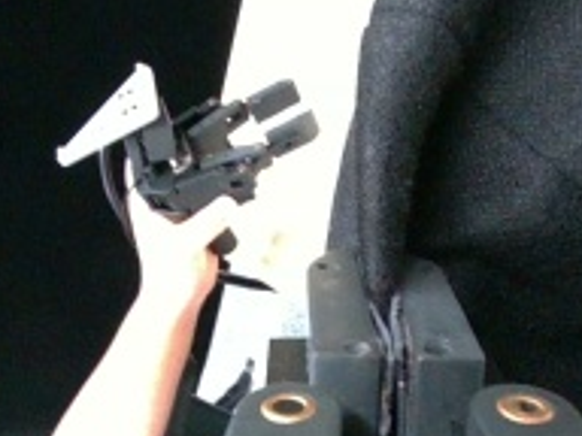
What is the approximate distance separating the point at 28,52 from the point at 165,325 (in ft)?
2.914

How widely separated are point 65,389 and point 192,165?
3.697 feet

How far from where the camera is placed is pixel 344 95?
568 mm

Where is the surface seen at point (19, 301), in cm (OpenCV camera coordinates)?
(-54.7, 17.0, 133.8)

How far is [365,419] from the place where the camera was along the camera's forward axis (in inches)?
3.30

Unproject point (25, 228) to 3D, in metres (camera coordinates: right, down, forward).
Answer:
(-0.517, 0.022, 1.304)

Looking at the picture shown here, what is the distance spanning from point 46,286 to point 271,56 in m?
0.891

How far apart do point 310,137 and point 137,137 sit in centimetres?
12.2

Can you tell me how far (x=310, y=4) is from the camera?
2.020 ft

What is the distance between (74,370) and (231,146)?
109.1cm

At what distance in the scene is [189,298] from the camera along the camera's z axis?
508 mm

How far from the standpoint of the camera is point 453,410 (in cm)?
8.0

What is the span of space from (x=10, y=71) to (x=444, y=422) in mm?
1280

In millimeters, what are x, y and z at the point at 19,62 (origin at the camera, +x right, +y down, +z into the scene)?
(-487, -279, 1217)

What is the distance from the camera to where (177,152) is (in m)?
0.480

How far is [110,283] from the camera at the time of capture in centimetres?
142.7

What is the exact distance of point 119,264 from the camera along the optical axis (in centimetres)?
142.5

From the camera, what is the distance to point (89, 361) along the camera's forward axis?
145.2cm
